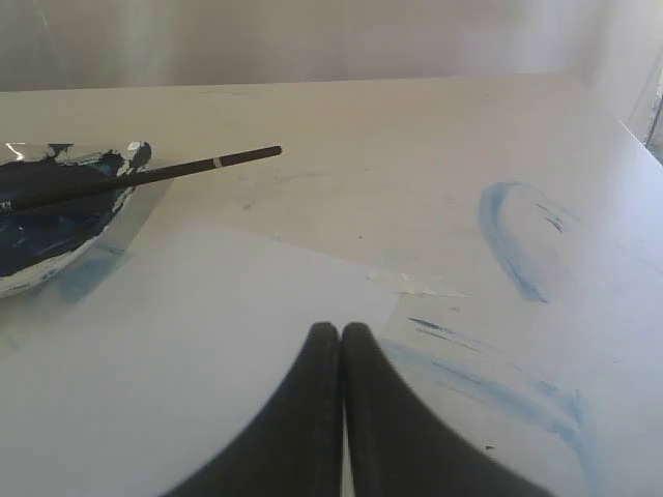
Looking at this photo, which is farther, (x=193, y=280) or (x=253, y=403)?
(x=193, y=280)

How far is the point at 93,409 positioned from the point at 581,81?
2.225 ft

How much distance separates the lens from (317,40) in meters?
0.747

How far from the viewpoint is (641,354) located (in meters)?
0.308

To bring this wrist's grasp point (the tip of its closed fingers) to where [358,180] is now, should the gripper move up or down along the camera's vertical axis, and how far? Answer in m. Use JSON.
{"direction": "up", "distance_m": 0.077}

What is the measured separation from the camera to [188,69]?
790mm

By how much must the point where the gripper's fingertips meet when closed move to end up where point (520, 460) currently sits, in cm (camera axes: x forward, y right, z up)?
(13.8, 9.3, -8.4)

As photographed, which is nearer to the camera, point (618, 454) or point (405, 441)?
point (405, 441)

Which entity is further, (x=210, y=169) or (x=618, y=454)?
(x=210, y=169)

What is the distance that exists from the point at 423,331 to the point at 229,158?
0.300m

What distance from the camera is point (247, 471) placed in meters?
0.066

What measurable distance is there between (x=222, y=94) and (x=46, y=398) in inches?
19.27

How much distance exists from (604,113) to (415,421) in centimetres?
62.3

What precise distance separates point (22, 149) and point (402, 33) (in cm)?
50.7

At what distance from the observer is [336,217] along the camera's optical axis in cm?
44.3

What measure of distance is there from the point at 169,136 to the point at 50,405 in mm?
368

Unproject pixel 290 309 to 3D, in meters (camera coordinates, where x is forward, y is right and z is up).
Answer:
(0.352, -0.028, -0.058)

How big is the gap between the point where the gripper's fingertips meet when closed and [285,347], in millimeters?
211

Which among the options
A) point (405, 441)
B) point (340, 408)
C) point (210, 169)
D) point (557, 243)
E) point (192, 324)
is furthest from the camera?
point (210, 169)

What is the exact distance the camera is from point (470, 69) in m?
0.751

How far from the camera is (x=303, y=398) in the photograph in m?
0.086

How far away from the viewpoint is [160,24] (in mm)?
755

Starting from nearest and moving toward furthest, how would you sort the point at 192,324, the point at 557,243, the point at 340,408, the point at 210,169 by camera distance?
the point at 340,408 < the point at 192,324 < the point at 557,243 < the point at 210,169

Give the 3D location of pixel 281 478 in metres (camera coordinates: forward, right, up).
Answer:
(0.063, -0.006, -0.031)

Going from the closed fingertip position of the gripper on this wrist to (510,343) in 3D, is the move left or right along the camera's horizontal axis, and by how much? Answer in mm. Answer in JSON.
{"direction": "right", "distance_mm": 110}

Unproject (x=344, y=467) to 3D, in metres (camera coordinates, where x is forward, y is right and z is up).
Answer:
(0.258, 0.007, -0.122)

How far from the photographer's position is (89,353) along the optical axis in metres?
0.327
